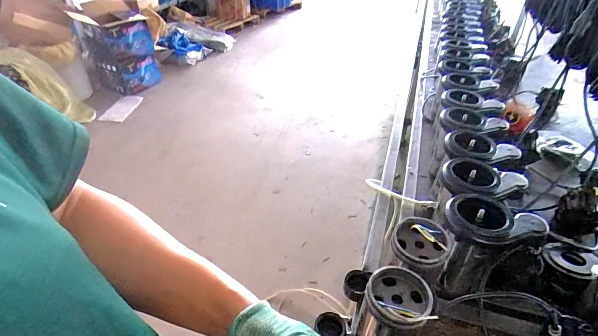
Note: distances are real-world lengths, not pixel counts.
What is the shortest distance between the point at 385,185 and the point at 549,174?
1.708 ft

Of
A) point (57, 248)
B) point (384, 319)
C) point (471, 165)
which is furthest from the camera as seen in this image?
point (471, 165)

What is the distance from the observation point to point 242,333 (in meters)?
0.324

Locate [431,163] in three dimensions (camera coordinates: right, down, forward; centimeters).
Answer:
(38.4, -1.1, 100.0)

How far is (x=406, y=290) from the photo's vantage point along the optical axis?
0.504 m

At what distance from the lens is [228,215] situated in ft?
7.572

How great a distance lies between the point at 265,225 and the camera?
211.3cm

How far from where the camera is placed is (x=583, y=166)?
993 mm

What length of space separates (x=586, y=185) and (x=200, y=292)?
1.027m

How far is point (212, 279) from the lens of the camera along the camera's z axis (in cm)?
36.1

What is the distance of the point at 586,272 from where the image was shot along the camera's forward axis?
66.7 centimetres

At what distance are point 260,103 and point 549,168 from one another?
2.177 metres

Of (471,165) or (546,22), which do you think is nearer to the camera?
(471,165)

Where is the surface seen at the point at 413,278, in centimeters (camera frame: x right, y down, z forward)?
(17.0, 16.4, 51.2)

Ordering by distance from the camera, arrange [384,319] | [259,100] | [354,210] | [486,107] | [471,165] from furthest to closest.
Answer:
[259,100] → [354,210] → [486,107] → [471,165] → [384,319]

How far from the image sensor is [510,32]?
77.57 inches

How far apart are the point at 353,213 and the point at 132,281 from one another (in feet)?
5.606

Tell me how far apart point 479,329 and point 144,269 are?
1.959 ft

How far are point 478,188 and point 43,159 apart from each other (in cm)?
69.2

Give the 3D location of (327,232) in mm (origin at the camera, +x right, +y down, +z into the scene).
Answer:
(157, 348, 1875)

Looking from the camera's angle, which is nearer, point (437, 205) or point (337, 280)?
point (437, 205)

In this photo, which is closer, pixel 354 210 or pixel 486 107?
pixel 486 107

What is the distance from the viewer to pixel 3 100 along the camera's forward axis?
0.292m
